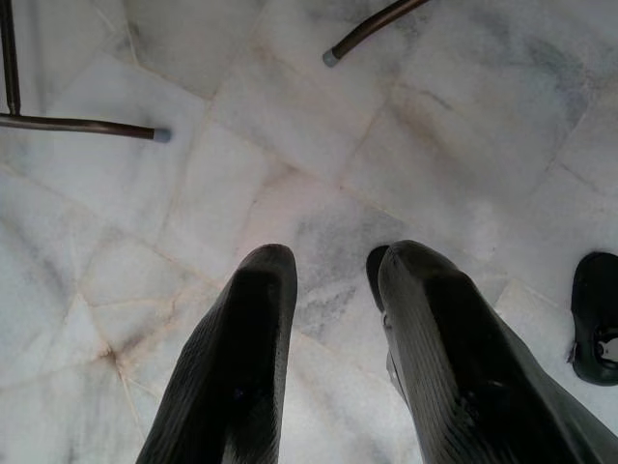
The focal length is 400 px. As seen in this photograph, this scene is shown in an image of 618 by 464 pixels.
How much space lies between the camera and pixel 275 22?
27.01 inches

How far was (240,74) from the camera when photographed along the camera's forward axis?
2.287ft

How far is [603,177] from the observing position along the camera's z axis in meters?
0.599

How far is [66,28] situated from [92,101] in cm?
17.9

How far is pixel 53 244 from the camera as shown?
77.5 cm

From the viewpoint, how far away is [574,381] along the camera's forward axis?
59.8cm

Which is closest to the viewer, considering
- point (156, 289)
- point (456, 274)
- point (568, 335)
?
point (456, 274)

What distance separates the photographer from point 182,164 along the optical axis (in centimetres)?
71.8

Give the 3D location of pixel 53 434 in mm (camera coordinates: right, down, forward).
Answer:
(-510, 400, 772)

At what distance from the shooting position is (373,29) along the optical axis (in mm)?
580

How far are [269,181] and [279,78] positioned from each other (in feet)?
0.592

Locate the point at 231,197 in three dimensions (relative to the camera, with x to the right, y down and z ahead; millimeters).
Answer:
(-143, -62, 699)

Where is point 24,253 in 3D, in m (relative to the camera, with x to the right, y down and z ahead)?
(-0.581, 0.043, 0.788)

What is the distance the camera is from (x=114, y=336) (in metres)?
0.746

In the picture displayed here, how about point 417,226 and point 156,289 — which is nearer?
point 417,226

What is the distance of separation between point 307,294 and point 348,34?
1.397 feet

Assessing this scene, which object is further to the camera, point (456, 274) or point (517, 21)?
point (517, 21)

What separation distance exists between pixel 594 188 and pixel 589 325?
21.0 cm

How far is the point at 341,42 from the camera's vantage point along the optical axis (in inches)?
24.51

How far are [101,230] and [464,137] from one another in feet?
2.235

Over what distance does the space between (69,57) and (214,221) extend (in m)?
0.473

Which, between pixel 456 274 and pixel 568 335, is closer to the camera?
pixel 456 274

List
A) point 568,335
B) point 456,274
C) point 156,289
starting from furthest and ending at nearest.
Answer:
point 156,289 > point 568,335 > point 456,274
